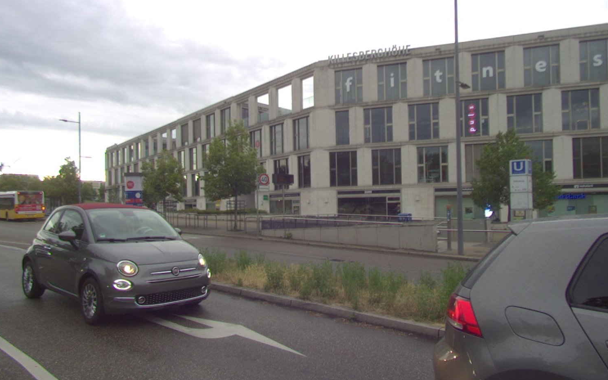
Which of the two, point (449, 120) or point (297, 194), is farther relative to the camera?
point (297, 194)

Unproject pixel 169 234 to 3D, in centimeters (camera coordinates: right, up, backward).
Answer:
(-210, -68, -634)

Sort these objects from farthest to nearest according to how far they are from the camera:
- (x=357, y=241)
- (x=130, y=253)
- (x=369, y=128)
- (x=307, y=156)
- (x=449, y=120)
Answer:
(x=307, y=156)
(x=369, y=128)
(x=449, y=120)
(x=357, y=241)
(x=130, y=253)

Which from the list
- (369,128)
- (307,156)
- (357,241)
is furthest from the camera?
(307,156)

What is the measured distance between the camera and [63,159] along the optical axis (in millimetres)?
45318

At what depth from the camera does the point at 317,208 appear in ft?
133

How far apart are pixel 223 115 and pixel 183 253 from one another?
52005 millimetres

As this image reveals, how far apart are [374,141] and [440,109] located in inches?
258

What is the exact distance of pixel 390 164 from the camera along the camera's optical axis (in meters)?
39.0

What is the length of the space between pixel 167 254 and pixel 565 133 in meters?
37.7

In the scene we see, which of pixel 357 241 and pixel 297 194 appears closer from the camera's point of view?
pixel 357 241

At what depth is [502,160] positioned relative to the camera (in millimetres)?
26345

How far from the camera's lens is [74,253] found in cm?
532

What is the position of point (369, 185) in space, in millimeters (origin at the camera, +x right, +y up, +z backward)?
(6305, 444, -39152)

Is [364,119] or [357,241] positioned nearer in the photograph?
[357,241]

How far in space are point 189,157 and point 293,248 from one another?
49.6 m

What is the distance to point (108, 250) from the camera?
16.6ft

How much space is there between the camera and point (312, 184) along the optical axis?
135 feet

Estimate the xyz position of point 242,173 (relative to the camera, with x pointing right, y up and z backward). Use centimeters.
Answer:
(-361, 94, -2412)

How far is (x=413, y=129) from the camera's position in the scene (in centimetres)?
3829

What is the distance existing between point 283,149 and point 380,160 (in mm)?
11759

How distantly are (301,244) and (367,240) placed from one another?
10.2 ft

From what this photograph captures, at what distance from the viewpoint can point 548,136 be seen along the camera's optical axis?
114 ft
